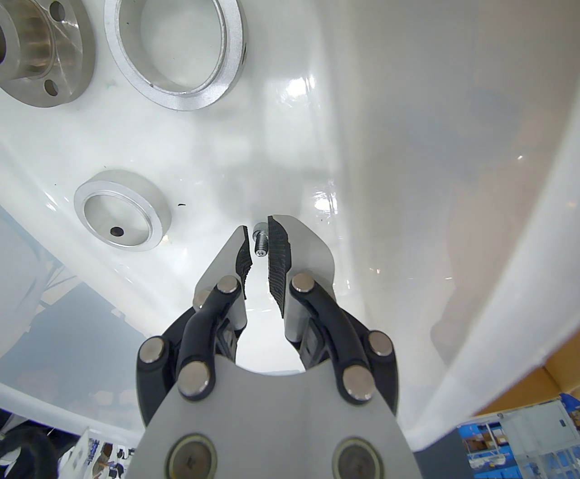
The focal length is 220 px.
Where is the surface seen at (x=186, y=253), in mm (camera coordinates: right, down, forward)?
(-65, 16, 157)

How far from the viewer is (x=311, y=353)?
3.19 inches

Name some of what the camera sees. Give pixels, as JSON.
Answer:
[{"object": "tiny bolt", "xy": [258, 242]}]

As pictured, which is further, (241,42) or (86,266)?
(86,266)

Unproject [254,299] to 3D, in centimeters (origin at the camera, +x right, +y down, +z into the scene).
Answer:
(-2.1, 5.9, 19.0)

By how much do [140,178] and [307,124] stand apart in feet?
0.306

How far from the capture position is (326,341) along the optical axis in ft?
0.228

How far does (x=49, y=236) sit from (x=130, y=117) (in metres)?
0.123

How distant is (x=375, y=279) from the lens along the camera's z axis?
163mm

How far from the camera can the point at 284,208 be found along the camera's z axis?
128 millimetres

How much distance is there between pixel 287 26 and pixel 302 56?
0.011 meters

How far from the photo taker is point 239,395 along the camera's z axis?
0.179 feet

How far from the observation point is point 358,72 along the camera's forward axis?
8.2cm

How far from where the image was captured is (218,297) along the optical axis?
0.269 feet

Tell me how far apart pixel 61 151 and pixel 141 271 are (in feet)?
0.317

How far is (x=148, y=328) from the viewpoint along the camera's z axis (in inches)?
9.04

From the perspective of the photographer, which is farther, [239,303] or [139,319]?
[139,319]
